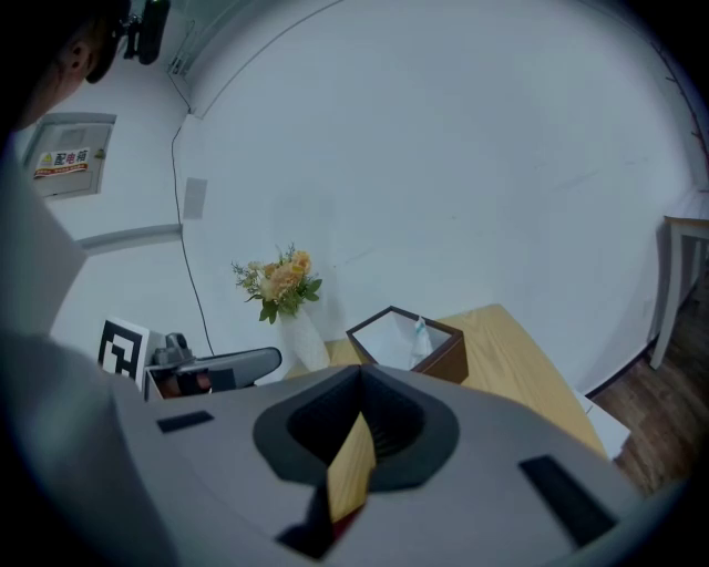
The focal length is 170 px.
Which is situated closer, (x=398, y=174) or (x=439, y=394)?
(x=439, y=394)

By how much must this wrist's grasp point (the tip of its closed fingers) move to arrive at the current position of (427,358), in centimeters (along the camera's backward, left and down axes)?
(-8.9, -9.8, 4.5)

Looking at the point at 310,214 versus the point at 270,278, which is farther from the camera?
the point at 310,214

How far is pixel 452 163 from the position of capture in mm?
299

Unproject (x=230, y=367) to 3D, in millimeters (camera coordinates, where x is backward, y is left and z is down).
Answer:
(-123, 116, 79)

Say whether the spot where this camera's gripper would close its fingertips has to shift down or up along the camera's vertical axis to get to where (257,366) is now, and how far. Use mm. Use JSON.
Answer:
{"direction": "down", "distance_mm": 32}

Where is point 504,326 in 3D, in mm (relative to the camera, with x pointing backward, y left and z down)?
(-276, -310, 92)

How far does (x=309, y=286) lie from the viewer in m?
0.354

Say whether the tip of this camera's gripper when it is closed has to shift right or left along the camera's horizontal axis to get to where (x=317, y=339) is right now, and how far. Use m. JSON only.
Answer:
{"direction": "left", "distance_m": 0.090}

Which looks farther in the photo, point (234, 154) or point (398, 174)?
point (234, 154)

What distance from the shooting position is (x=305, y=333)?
1.244 feet

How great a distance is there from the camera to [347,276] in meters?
0.458

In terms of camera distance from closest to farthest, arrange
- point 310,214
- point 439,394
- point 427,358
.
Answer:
point 439,394 < point 427,358 < point 310,214

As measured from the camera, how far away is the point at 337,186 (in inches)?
15.88

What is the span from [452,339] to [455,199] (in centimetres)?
30.2

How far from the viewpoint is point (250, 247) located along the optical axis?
552 millimetres

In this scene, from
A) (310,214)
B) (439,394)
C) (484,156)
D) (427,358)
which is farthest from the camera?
(310,214)

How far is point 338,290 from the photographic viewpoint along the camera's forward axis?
0.477 metres

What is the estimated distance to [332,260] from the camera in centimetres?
45.9

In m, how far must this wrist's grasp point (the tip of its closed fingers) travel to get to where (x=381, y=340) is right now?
0.292

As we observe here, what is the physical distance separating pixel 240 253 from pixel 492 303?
33.15 inches

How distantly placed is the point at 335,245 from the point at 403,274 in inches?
7.79

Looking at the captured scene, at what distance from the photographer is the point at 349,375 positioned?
0.296 feet

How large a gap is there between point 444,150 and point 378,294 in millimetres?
390

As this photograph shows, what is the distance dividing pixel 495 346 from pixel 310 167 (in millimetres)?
611

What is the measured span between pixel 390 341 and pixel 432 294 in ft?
0.516

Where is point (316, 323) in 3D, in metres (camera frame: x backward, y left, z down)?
(-0.530, 0.131, 0.137)
